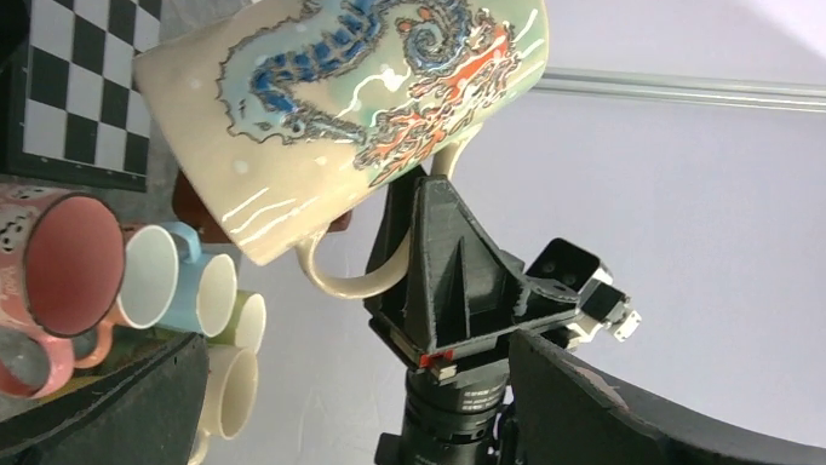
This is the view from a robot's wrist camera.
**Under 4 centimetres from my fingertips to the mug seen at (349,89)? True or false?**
False

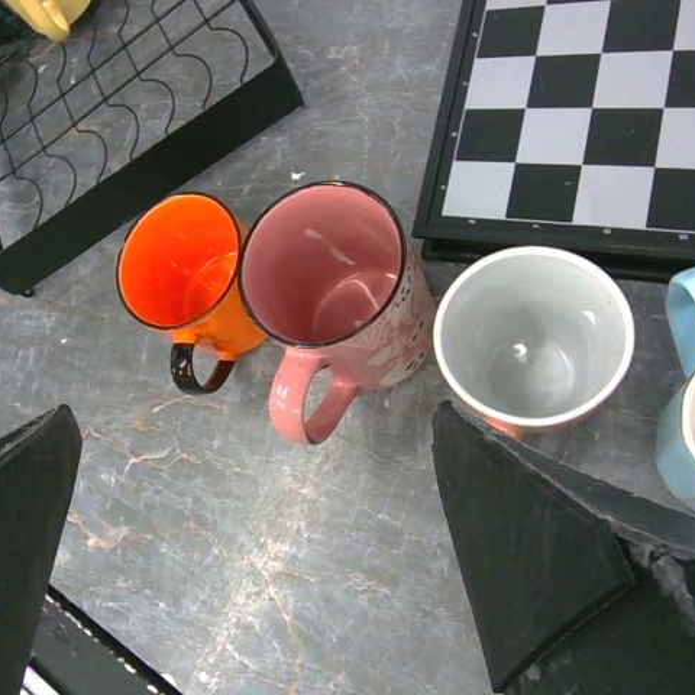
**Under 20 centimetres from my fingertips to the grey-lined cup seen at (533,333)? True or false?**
False

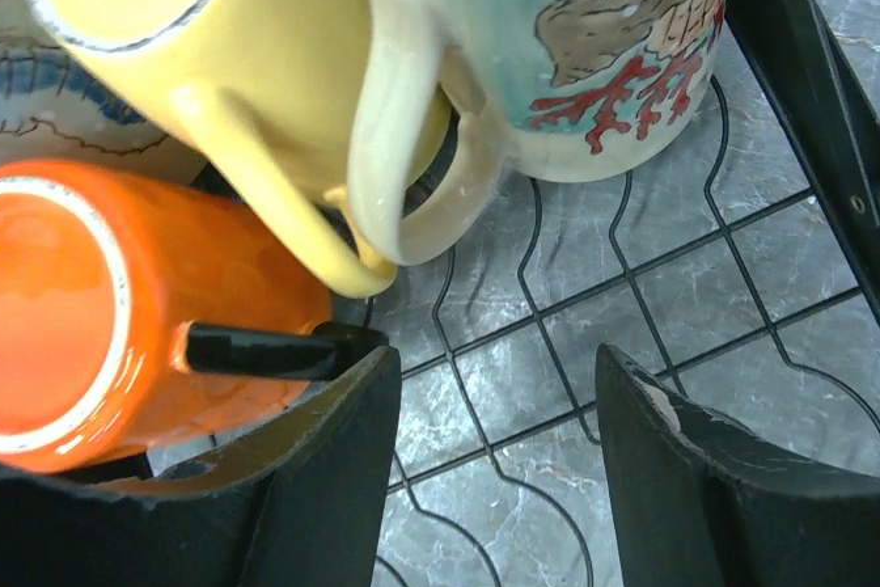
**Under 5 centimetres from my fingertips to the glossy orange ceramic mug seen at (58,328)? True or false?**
False

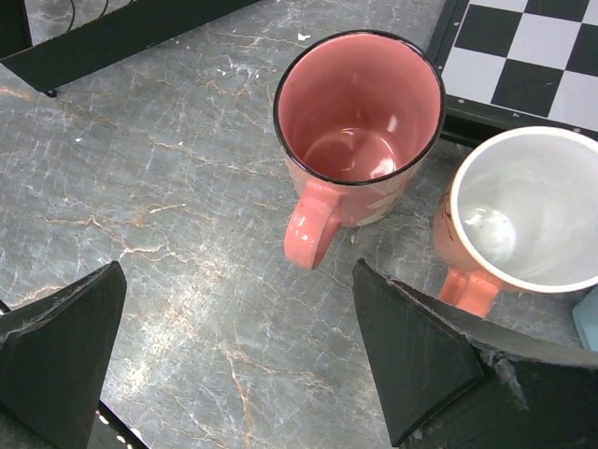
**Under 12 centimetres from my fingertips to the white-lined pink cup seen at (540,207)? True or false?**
False

